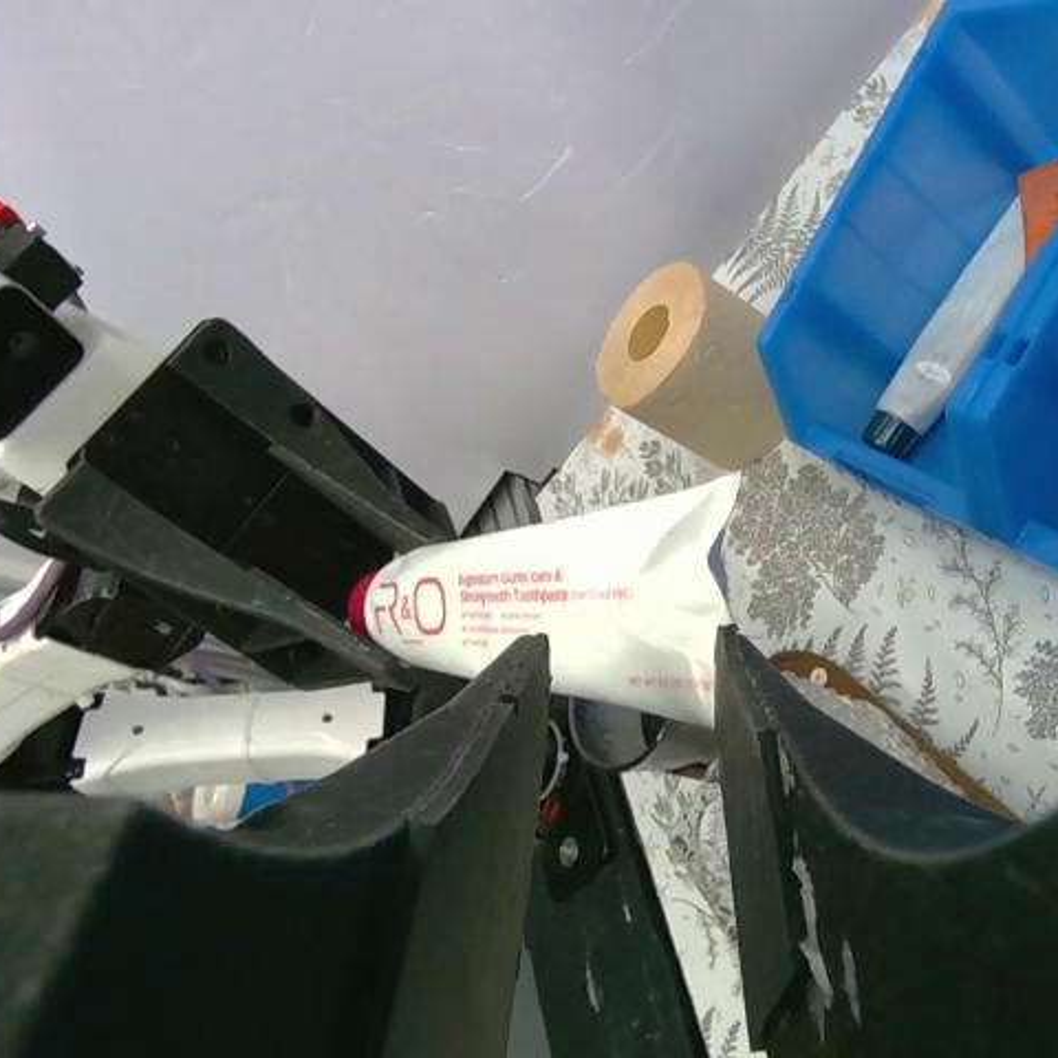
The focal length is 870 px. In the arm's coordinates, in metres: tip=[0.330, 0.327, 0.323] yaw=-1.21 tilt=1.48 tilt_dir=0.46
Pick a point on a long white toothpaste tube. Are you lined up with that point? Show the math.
Long white toothpaste tube: pixel (618, 583)
Where the gripper would land, going straight down: (686, 671)
Error right in the image ≈ -0.012 m
Error up in the image ≈ 0.021 m
Image right, in the arm's axes = (cos(yaw), sin(yaw)) = (cos(-1.21), sin(-1.21)) = (0.353, -0.936)
Image up, in the arm's axes = (-sin(yaw), cos(yaw)) = (0.936, 0.353)
Move = error right × image right + error up × image up = -0.012 × (0.353, -0.936) + 0.021 × (0.936, 0.353) = (0.015, 0.019) m
Goal = tip + move = (0.330, 0.327) + (0.015, 0.019) = (0.345, 0.346) m
Distance to move = √(0.015² + 0.019²) = 0.024 m
Lined up (within 0.02 m)? 0.024 ≥ 0.02, so no
